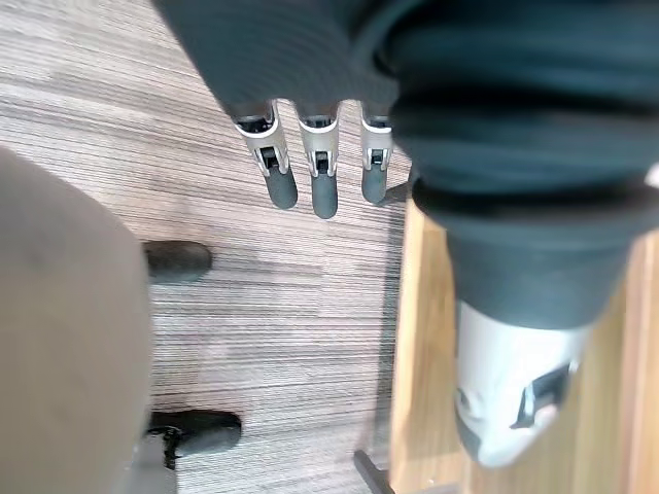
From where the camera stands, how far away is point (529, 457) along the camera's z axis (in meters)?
0.339

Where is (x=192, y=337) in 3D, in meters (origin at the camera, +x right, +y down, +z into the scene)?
(-0.239, 0.132, 0.503)

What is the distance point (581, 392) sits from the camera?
0.289m

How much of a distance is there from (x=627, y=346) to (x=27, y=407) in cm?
38.4

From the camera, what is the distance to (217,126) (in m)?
0.508

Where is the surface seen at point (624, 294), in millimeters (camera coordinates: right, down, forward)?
(240, 32, 259)

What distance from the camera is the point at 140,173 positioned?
1.537 ft

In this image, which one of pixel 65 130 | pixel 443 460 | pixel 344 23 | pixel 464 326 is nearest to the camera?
pixel 344 23

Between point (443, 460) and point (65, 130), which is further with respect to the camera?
point (443, 460)

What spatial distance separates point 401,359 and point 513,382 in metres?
0.509

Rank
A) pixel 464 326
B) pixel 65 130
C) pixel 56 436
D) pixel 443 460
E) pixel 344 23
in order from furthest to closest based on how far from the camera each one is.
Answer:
pixel 443 460 > pixel 65 130 > pixel 56 436 > pixel 464 326 > pixel 344 23

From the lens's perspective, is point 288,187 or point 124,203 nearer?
point 288,187

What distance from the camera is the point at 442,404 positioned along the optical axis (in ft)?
1.853

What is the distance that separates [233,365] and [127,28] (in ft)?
1.802

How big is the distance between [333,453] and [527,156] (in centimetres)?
68.5

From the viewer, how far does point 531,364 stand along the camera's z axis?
0.214 ft

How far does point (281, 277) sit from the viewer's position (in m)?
0.556

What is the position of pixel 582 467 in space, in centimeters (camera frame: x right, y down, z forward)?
(22.2, 19.3, 27.9)

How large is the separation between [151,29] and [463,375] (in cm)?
62.8

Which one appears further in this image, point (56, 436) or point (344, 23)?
point (56, 436)

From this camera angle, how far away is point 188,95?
1.610ft

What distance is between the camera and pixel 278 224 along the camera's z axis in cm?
55.2

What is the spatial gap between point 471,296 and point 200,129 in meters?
0.543
